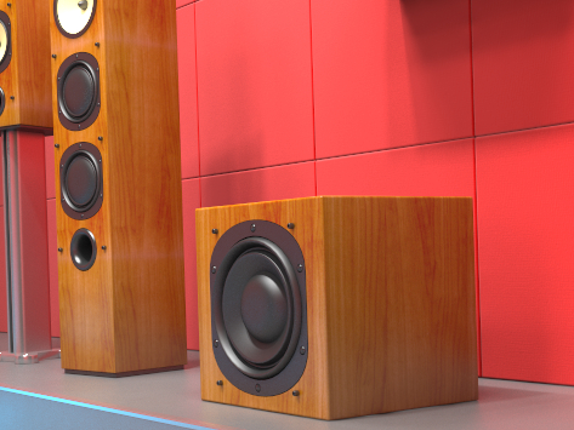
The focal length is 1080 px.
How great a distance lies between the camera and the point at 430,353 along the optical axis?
6.12ft

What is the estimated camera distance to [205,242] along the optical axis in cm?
198

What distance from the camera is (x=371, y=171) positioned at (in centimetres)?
253

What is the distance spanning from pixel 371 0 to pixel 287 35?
1.01 feet

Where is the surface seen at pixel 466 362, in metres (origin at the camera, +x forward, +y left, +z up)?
(1.92, -0.31, -0.26)

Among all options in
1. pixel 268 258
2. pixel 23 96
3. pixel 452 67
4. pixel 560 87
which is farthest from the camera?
pixel 23 96

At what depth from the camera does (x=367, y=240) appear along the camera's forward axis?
179 cm

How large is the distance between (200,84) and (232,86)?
0.50 feet

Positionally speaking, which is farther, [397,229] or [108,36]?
[108,36]

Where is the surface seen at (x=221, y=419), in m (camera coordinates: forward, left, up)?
(1.75, 0.11, -0.34)

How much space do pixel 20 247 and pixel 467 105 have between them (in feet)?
4.23

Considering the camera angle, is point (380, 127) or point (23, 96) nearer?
point (380, 127)

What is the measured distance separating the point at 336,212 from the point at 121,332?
0.86m

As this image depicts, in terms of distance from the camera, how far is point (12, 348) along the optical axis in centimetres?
290

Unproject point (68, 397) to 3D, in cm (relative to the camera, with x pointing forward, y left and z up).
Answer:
(204, 42, -36)

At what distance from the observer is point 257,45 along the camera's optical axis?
9.39ft

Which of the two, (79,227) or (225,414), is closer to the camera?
(225,414)

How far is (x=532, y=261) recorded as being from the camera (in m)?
2.18

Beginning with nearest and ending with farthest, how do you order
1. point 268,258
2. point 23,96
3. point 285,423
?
1. point 285,423
2. point 268,258
3. point 23,96

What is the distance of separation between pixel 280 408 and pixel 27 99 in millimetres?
1406

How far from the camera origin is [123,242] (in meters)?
2.44

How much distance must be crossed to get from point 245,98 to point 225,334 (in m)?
1.10

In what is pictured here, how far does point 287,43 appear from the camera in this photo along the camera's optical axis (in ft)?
9.08
